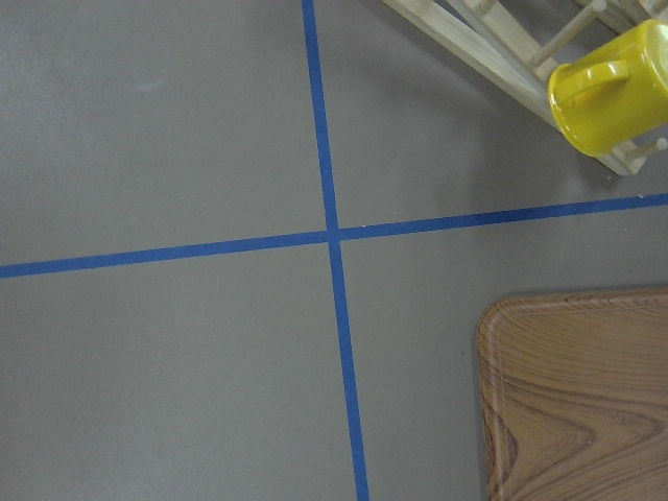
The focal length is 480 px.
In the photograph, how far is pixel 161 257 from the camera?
15.97 inches

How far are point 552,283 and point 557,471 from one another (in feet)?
0.50

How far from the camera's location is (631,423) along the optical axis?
392mm

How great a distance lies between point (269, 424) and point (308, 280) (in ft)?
0.41

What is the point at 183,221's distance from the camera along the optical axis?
40.6cm

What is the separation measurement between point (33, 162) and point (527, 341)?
0.43 meters

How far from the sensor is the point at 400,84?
41.1 centimetres

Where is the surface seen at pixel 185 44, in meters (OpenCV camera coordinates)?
(-0.126, -0.176, 0.409)

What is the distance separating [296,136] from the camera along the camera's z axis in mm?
409

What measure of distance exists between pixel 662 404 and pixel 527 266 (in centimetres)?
15.4

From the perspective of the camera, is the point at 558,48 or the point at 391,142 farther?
the point at 391,142

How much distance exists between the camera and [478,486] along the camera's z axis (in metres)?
0.40

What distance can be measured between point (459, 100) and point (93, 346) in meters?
0.37

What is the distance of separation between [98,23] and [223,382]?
321mm

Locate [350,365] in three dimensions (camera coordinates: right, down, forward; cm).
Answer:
(1.4, 9.5, 40.6)

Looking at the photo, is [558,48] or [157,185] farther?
[157,185]

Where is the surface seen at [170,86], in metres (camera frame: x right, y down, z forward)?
(-0.138, -0.140, 0.408)

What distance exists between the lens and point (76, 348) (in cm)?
40.3

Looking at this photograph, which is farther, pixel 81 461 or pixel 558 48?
pixel 81 461

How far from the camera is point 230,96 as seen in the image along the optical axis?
409mm

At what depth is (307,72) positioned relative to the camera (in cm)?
41.0
